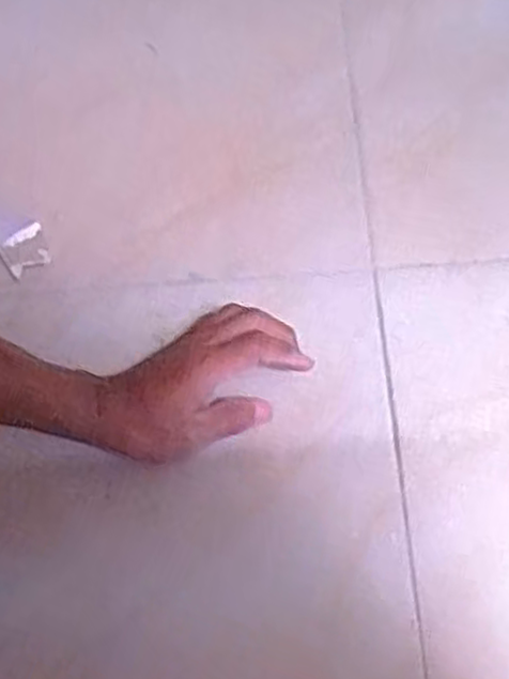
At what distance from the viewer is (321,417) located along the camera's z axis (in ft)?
1.753

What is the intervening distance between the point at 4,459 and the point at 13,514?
0.126 feet

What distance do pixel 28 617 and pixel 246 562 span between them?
13.8cm

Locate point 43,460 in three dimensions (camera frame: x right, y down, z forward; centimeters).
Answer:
(-14.2, 8.1, 54.0)

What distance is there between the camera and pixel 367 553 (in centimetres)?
50.0

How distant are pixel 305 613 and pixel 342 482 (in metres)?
0.084

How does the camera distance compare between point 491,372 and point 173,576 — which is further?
point 491,372

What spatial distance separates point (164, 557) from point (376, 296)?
0.242 metres

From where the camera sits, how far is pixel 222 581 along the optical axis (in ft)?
1.655

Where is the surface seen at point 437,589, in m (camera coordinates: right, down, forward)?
(0.112, 0.153, 0.496)

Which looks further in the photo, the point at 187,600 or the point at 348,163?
the point at 348,163

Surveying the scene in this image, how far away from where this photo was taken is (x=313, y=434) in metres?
0.531

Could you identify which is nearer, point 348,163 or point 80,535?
point 80,535

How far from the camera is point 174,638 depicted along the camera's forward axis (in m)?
0.488

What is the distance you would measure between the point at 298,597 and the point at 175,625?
0.077 m

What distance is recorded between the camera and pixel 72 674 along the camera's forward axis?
478 millimetres

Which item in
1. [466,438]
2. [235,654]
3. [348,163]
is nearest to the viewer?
[235,654]

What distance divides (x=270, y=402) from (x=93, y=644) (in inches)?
7.26

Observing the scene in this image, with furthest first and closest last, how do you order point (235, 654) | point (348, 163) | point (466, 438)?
point (348, 163) → point (466, 438) → point (235, 654)

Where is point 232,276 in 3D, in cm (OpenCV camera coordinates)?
(-1.7, -4.9, 62.5)

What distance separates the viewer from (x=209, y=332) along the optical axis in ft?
1.735

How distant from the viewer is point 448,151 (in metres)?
1.046

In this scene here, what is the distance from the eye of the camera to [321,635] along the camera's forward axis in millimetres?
482
